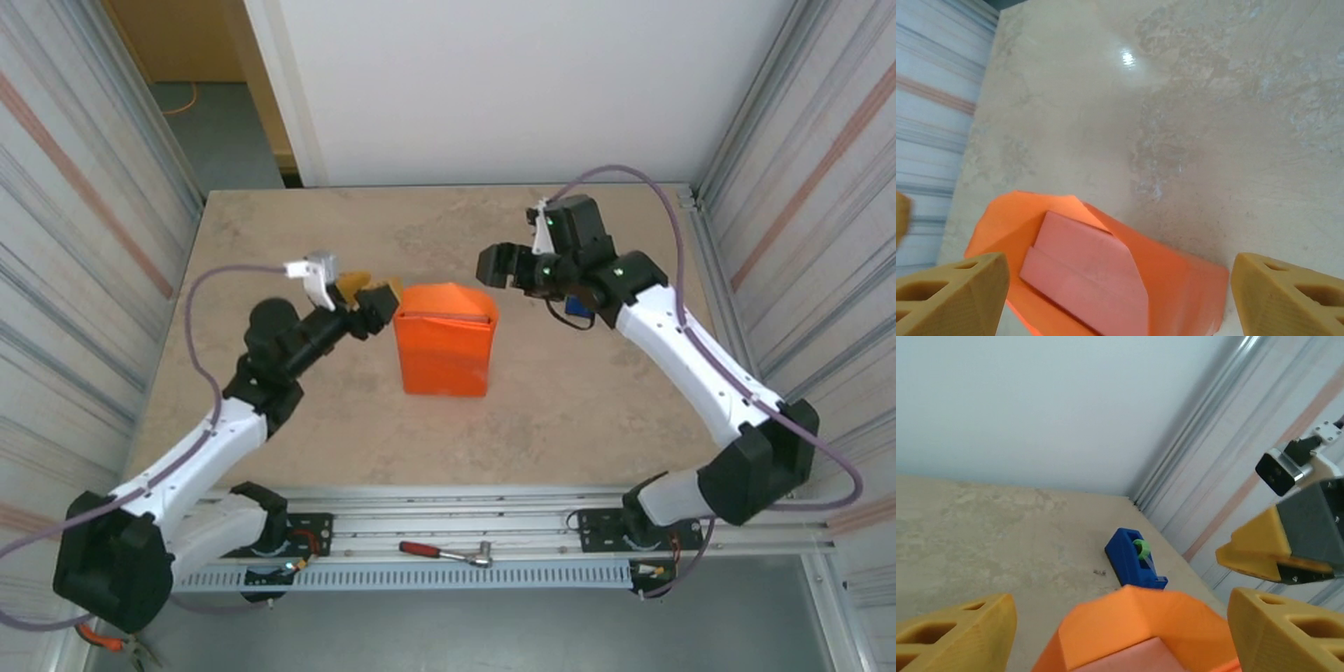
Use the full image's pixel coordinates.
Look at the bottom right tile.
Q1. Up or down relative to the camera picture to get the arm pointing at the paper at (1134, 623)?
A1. Camera frame says down.

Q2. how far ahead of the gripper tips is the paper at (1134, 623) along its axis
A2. Approx. 0.098 m.

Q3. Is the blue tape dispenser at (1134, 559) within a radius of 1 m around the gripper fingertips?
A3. yes

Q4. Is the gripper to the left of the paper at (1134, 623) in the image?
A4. yes

